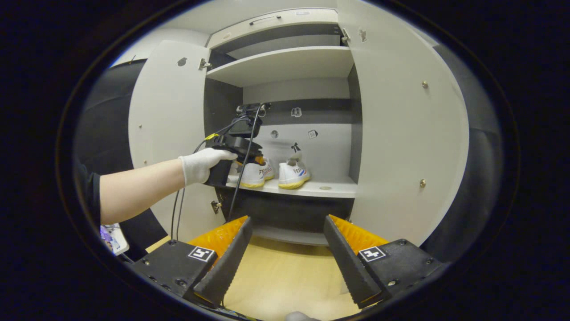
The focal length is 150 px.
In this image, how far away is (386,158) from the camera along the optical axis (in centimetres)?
17.8

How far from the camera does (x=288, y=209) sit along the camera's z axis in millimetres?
600

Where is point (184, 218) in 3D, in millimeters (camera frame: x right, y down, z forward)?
(-318, 194, 328)

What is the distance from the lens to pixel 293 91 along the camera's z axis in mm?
548

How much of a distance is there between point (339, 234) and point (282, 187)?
293mm

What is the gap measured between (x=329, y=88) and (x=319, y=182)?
17.15 inches

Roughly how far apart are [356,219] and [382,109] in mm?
277

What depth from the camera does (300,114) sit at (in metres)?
0.57

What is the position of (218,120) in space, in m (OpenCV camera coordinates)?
(-0.260, -0.191, 0.479)

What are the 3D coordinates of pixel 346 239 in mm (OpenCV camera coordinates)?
(49, 71, 94)

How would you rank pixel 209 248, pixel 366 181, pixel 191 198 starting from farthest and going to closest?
pixel 191 198, pixel 366 181, pixel 209 248

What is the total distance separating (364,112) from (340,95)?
318 millimetres

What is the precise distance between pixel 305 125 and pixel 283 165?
0.902 feet

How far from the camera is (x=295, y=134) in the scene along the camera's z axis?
0.60 m

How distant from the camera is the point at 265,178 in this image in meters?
0.45

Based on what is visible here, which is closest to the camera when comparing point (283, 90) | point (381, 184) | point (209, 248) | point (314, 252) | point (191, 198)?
point (209, 248)

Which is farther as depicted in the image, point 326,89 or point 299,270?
point 326,89

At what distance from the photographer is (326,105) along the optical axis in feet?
1.73

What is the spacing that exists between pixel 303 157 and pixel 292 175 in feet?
0.81

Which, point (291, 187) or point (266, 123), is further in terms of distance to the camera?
point (266, 123)

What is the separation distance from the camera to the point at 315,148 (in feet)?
1.95

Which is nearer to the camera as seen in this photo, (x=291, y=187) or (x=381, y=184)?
(x=381, y=184)

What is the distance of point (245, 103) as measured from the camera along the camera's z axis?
625 millimetres
